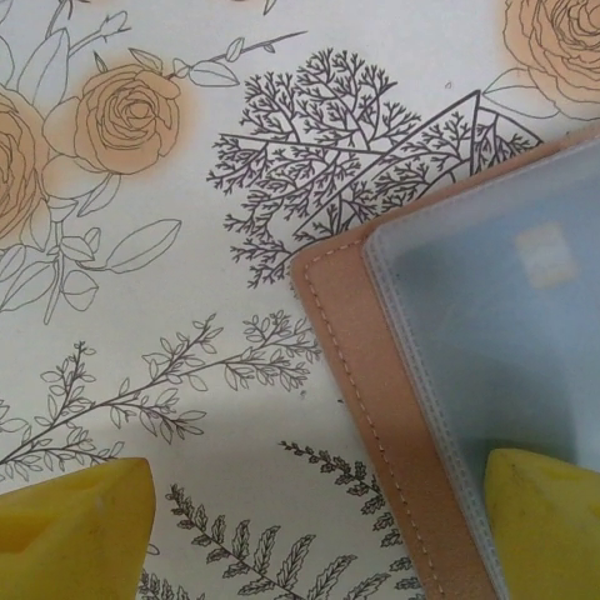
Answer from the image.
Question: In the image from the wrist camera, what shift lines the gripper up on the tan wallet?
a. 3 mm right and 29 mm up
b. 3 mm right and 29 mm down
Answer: a.

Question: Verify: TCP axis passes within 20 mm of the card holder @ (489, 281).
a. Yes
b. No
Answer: b.

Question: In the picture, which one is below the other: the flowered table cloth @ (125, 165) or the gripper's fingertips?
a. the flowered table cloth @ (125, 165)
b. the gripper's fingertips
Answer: b.

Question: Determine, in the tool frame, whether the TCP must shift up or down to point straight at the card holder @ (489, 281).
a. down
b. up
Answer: b.

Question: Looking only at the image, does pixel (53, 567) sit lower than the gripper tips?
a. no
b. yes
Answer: b.

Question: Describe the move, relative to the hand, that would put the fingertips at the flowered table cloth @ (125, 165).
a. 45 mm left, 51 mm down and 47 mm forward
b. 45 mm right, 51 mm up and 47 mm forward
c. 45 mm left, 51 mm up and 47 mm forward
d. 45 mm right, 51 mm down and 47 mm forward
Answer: c.

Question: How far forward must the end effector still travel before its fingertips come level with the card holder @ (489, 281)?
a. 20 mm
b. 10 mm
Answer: a.

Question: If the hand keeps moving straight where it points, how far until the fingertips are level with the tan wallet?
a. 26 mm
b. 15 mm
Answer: a.

